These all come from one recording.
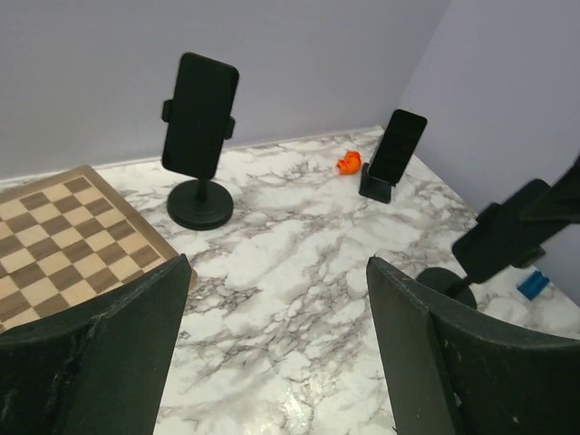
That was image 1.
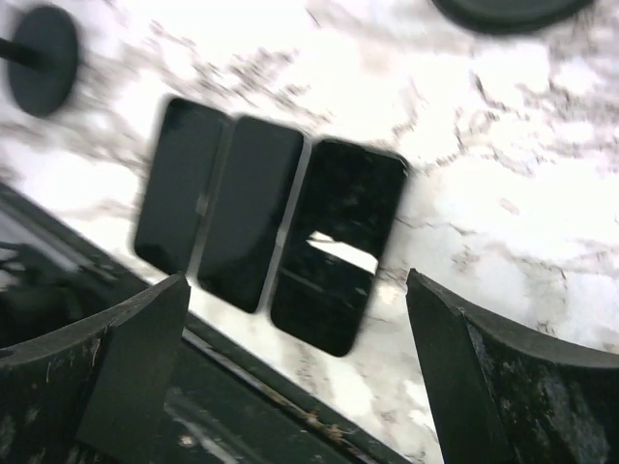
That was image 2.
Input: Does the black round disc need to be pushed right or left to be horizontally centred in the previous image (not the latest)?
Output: right
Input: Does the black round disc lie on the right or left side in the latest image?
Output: left
